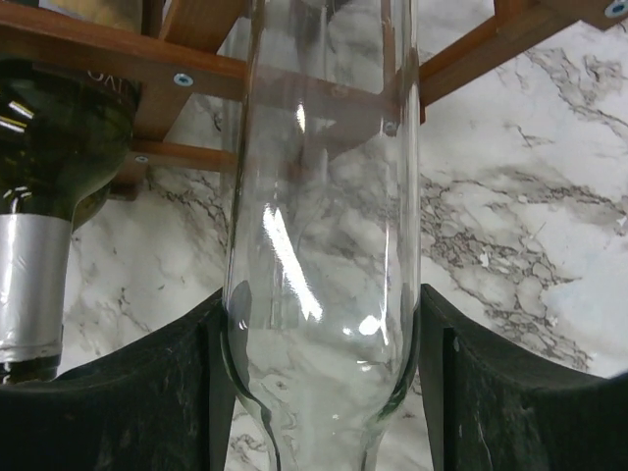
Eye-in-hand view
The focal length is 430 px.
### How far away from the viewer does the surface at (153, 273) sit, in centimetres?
34.6 centimetres.

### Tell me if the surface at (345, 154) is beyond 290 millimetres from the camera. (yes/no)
No.

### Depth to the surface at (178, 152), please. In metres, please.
0.267 metres.

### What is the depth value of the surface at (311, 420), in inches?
4.7 inches.

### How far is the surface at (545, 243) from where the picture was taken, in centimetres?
26.0 centimetres.

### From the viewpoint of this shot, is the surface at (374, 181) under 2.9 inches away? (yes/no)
No.

